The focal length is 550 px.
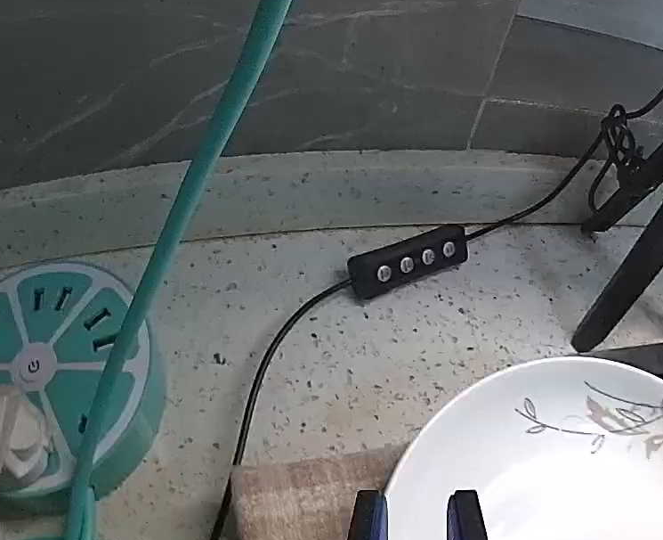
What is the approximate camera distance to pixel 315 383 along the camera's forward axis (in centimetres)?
25.8

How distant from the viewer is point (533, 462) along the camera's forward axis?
0.204m

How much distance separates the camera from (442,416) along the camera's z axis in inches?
7.46

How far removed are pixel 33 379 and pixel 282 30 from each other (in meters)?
0.184

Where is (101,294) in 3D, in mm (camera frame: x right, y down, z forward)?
(-110, 8, 244)

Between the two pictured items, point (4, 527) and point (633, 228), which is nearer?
point (4, 527)

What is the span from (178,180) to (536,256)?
21.1 cm

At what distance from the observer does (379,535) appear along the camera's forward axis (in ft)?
0.316

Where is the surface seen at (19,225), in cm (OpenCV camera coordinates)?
(-17.2, -3.1, 26.7)

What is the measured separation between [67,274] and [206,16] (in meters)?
0.135

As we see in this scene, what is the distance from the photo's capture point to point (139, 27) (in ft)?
0.685

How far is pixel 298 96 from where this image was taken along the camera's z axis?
10.02 inches

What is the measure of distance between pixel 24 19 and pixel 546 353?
0.306m

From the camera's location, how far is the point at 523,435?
8.07 inches

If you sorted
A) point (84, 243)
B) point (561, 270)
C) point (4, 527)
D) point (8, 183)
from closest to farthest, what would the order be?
point (4, 527) < point (8, 183) < point (84, 243) < point (561, 270)

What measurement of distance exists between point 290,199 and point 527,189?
5.38 inches

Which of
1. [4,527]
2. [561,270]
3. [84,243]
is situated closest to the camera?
[4,527]

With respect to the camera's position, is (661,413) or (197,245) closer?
(661,413)

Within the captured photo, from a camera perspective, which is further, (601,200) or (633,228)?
(633,228)

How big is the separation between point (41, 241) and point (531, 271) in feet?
0.931

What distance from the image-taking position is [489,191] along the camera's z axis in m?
0.305

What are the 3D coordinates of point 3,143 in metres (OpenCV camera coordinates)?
(-0.167, -0.070, 0.237)

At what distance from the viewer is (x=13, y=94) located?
21.8 centimetres
